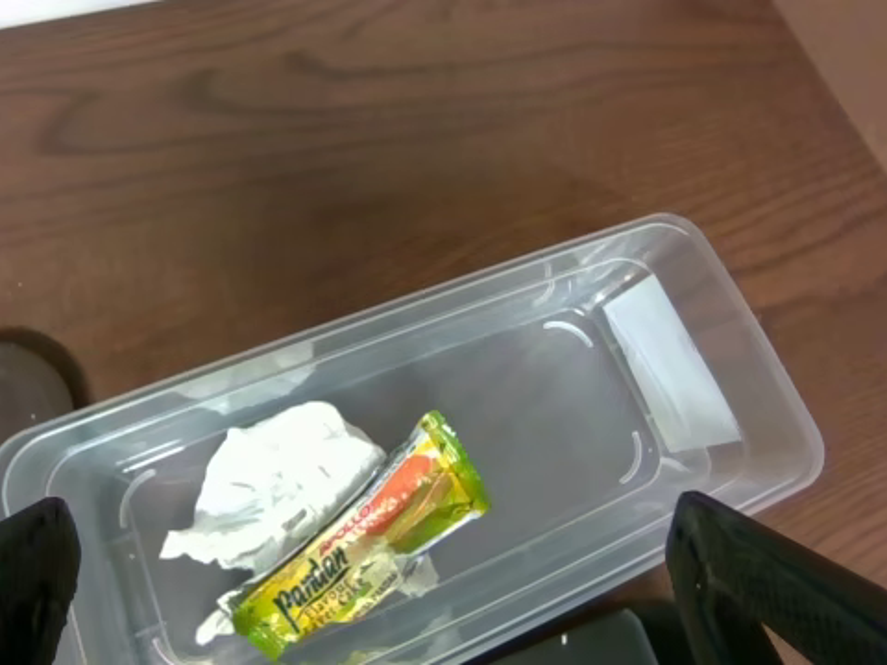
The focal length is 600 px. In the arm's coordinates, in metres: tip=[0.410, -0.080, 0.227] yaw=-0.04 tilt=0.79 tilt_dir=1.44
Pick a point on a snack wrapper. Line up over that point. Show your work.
Snack wrapper: pixel (425, 497)
Going straight down, the gripper lands at: (319, 550)
Offset right in the picture: about 0.048 m
Offset up in the picture: about 0.024 m
Picture right, in the arm's axes = (cos(yaw), sin(yaw)) = (cos(-0.04), sin(-0.04)) = (0.999, -0.040)
Picture up, in the arm's axes = (-sin(yaw), cos(yaw)) = (0.040, 0.999)
Move = offset right * picture right + offset up * picture up = 0.048 * (0.999, -0.040) + 0.024 * (0.040, 0.999) = (0.049, 0.022) m
New position = tip + move = (0.410, -0.080) + (0.049, 0.022) = (0.459, -0.058) m
Length of the move = sqrt(0.049^2 + 0.022^2) = 0.054 m
Lined up already (within 0.02 m)? 0.054 >= 0.02, so no
